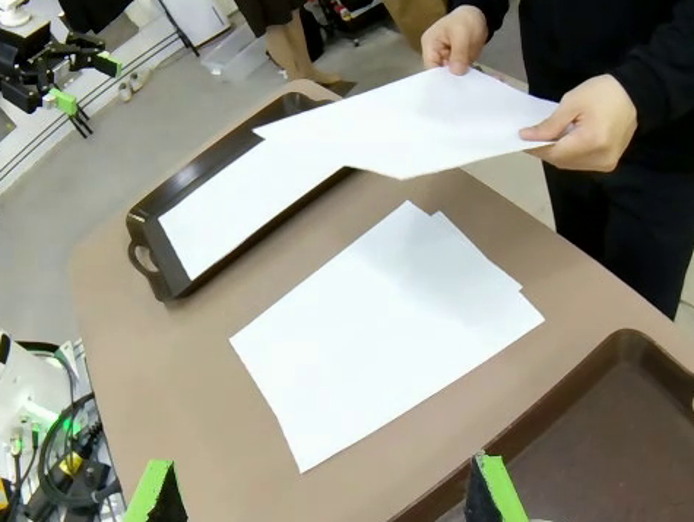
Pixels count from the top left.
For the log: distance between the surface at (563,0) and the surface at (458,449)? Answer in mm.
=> They're about 522 mm apart.
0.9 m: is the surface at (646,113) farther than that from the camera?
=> No
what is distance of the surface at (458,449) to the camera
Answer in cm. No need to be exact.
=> About 47 cm.
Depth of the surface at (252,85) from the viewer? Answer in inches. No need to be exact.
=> Around 127 in.
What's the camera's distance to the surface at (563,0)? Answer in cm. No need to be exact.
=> Roughly 55 cm from the viewpoint.
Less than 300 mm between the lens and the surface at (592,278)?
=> No
